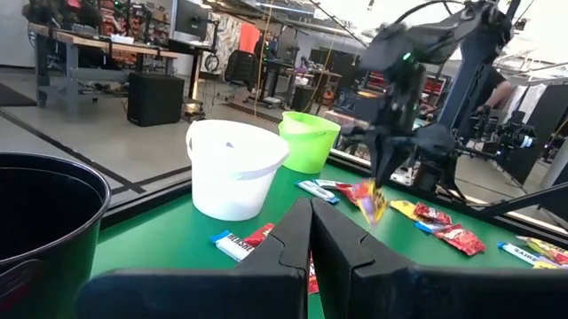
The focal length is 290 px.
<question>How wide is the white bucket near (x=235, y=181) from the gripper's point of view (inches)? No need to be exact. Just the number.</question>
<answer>5</answer>
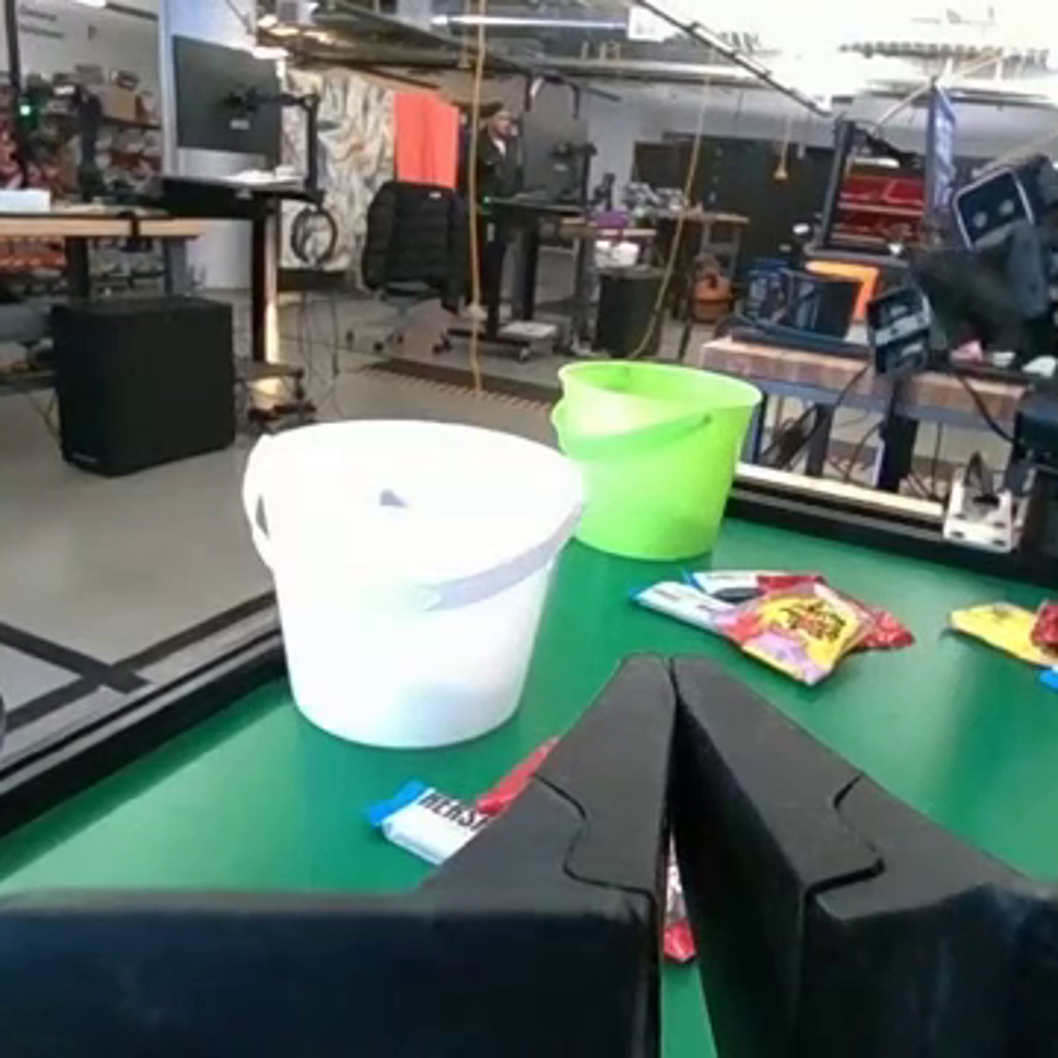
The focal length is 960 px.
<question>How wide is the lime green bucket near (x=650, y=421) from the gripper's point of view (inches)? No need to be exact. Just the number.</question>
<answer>5</answer>
